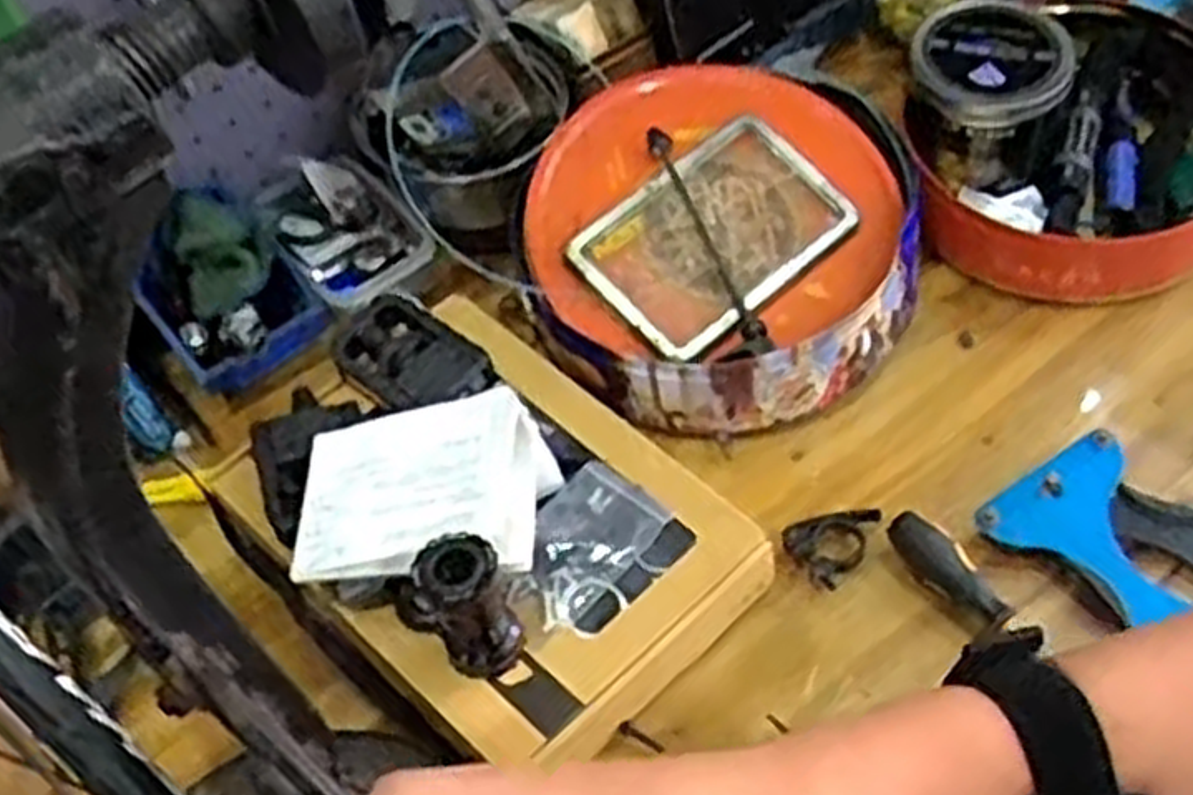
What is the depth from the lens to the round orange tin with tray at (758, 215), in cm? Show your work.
Edges: (521, 251), (920, 251)
True size parallel to the image plane ≈ 28.7 cm
Size in the image = 920 - 521 = 399 px
Focal length ≈ 1200 px
Distance from the camera = focal length * true size / size in the image = 1200 * 28.7 / 399 = 86.3 cm
